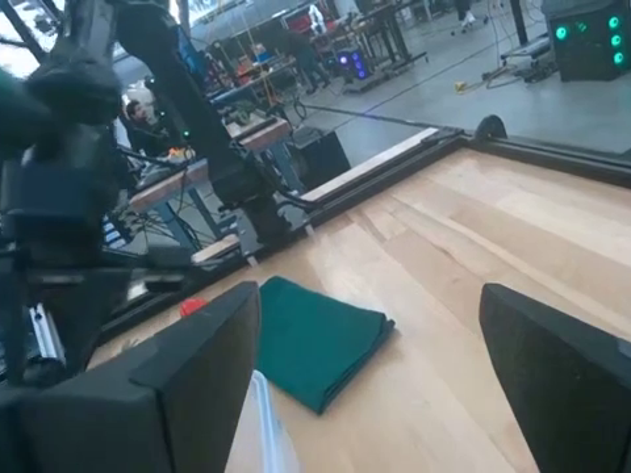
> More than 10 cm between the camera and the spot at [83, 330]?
yes
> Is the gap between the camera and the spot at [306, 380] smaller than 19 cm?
no
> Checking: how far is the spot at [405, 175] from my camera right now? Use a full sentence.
From the lens, the spot at [405, 175] is about 73.2 cm away.
